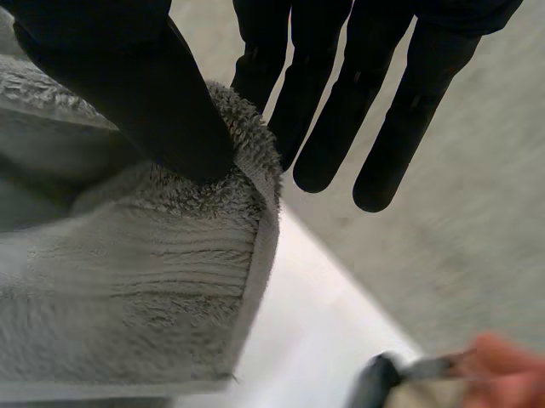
Query: If I'm looking through this camera, how far away is the point at (494, 98)?
Result: Depth: 517 millimeters.
Query: What's the extra depth of the point at (501, 124) beyond the point at (203, 396)?
Result: Around 248 millimeters, I think.
Query: What's nearer the camera in this picture, the point at (187, 16) or the point at (364, 321)?
Result: The point at (364, 321).
Query: What's the depth of the point at (275, 298) in this frame?
Result: The depth is 417 millimeters.
